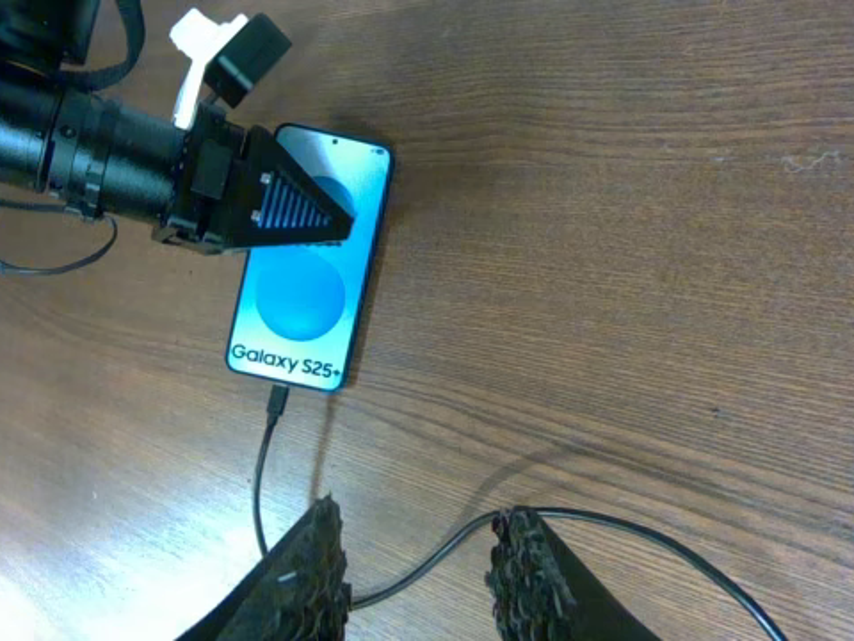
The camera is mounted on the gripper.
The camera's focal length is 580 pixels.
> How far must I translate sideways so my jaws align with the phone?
Best guess: 0.078 m to the left.
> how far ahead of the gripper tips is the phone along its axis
0.275 m along the approach axis.
